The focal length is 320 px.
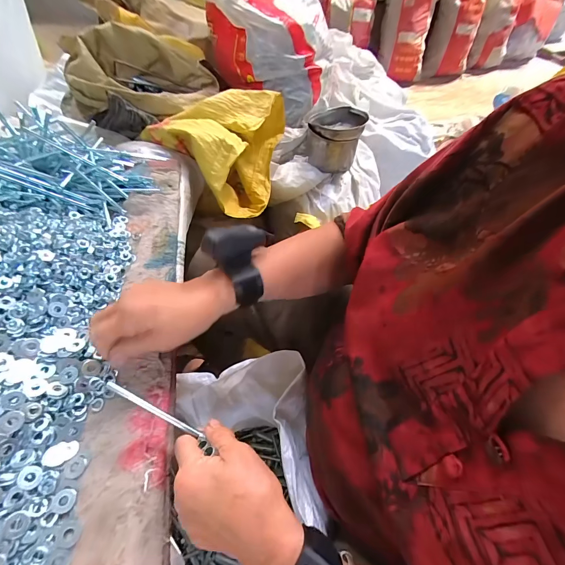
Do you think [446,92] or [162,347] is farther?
[446,92]

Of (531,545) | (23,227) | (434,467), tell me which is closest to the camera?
(531,545)

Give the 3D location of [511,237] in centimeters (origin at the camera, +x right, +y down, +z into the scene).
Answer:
(13.8, -2.7, 19.3)

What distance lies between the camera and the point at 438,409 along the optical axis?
224mm

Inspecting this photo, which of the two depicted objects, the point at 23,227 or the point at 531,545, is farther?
the point at 23,227

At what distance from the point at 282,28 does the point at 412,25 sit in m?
1.88

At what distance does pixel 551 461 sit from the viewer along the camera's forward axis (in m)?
0.16

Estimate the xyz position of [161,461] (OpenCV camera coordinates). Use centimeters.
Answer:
(-11.6, 17.1, 30.4)

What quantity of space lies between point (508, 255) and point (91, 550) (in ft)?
1.29

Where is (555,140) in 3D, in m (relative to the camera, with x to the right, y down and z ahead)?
(0.166, -0.086, 0.193)

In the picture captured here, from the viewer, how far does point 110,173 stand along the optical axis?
0.50 metres

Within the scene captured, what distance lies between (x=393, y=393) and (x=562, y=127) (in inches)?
8.30

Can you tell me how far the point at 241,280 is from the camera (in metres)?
0.35

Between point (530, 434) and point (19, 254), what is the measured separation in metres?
0.50

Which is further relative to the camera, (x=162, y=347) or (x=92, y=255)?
(x=92, y=255)

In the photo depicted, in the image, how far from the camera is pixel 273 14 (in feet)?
2.42

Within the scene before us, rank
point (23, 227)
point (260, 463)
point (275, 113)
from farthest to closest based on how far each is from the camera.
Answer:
point (275, 113), point (23, 227), point (260, 463)

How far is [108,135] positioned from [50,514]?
0.63m

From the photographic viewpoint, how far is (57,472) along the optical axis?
29.8 cm

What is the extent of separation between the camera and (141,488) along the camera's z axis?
0.29 m

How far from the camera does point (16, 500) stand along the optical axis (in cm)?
27.7

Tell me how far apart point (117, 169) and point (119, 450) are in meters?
0.43

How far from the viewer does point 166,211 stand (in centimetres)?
49.8
